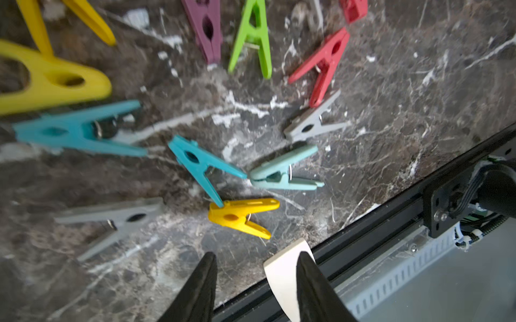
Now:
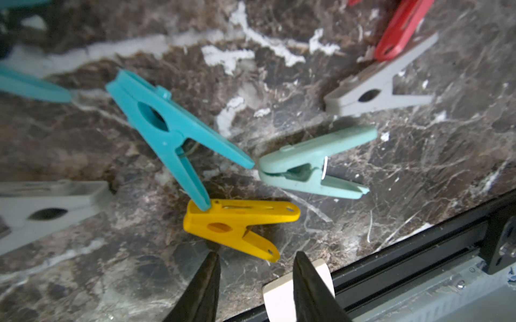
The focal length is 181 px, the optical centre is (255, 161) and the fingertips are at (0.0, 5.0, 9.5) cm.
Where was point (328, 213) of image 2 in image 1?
[300, 203]
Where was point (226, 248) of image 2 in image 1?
[236, 232]
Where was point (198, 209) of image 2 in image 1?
[217, 206]
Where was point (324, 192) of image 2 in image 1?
[291, 187]
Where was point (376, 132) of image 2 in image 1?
[317, 147]
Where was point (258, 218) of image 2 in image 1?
[254, 209]
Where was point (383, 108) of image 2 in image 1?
[317, 133]
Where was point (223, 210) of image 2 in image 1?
[231, 207]
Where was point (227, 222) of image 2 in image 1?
[235, 213]
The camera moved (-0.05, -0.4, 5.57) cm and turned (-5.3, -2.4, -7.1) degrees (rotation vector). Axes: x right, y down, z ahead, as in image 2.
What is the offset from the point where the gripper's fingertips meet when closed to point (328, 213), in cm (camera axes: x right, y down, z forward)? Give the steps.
Same point in image 1: (300, 203)
Lens distortion: small
Corrected for the turn = (300, 203) rotated by (5.3, 2.4, 7.1) degrees = (303, 192)
Disparity in x = 303 - 328 = -25 px
Pixels from centre = 303 - 255 = 48 px
Depth = (focal length * move right - pixels from centre * move ahead) / disparity = (181 * (-0.05) - 48 * 5.57) / (-25) = (-9.05 - 267.36) / (-25) = -276.41 / (-25) = 11.1 cm
Right of the camera ≈ 4.4 cm
Down from the camera ≈ 3.0 cm
From the fingertips = (right, down, depth) - fingertips = (4.4, 3.0, 11.1) - (0.0, 5.0, 9.5) = (4.4, -2.0, 1.6) cm
Would closing now pinch that exact spot? no
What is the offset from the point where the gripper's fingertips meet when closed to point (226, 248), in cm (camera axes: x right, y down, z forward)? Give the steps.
Same point in image 1: (236, 232)
Lens distortion: small
Corrected for the turn = (236, 232) rotated by (5.3, 2.4, 7.1) degrees = (237, 211)
Disparity in y = 211 - 248 = -37 px
Pixels from centre = 211 - 161 = 50 px
Depth = (focal length * move down - pixels from centre * move ahead) / disparity = (181 * (-0.4) - 50 * 5.57) / (-37) = (-72.4 - 278.5) / (-37) = -350.9 / (-37) = 9.5 cm
Right of the camera ≈ -1.5 cm
Down from the camera ≈ 4.3 cm
From the fingertips = (right, down, depth) - fingertips = (-1.5, 4.3, 9.5) - (0.0, 5.0, 9.5) = (-1.5, -0.7, 0.0) cm
Would closing now pinch that exact spot? yes
